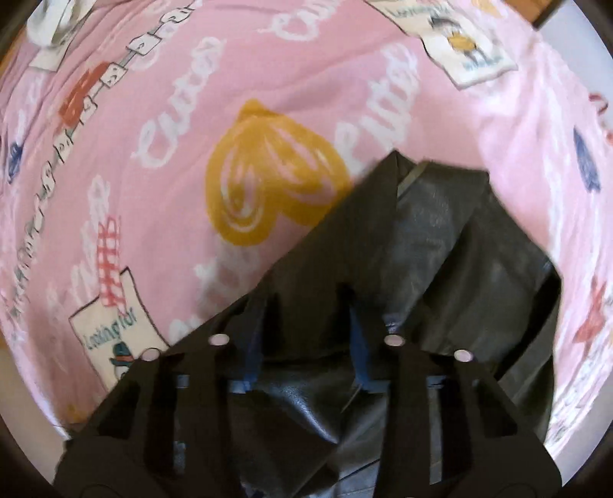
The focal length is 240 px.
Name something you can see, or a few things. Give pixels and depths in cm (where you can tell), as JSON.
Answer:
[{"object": "white garment", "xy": [50, 19]}, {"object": "pink patterned bedsheet", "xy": [184, 114], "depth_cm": 18.0}]

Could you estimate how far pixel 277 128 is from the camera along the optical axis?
0.578 feet

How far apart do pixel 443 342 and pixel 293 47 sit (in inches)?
12.02

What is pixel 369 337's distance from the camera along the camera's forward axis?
0.079m

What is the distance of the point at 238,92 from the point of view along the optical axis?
178 millimetres

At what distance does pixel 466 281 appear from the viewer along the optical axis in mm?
153

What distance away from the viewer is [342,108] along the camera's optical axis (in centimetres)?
17.4

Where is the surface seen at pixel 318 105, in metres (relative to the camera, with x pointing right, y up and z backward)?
(0.014, 0.114, -0.176)

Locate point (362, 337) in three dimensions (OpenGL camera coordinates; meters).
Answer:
(0.023, -0.037, -0.080)

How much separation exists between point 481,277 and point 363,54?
237mm

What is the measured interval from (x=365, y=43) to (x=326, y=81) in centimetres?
7.6

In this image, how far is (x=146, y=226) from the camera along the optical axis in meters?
0.182

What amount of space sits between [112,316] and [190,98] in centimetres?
24.1

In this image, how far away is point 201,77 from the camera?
0.589ft

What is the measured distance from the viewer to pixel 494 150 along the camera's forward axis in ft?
0.545
